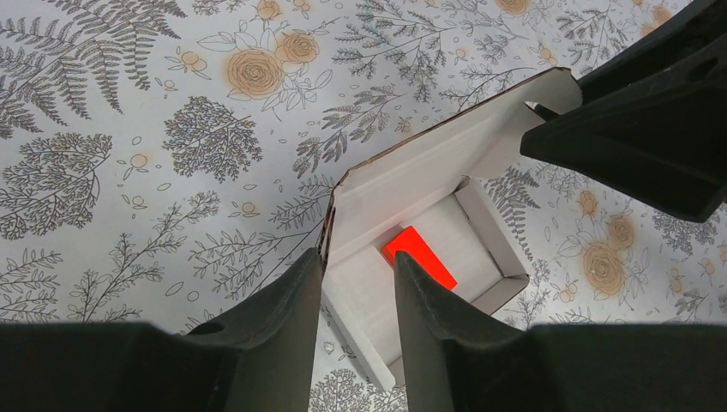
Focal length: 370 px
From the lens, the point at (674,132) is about 14.3 cm away.
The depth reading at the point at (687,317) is 31.1 cm.
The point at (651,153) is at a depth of 15.1 cm.
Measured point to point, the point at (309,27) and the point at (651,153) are 24.2 cm apart.
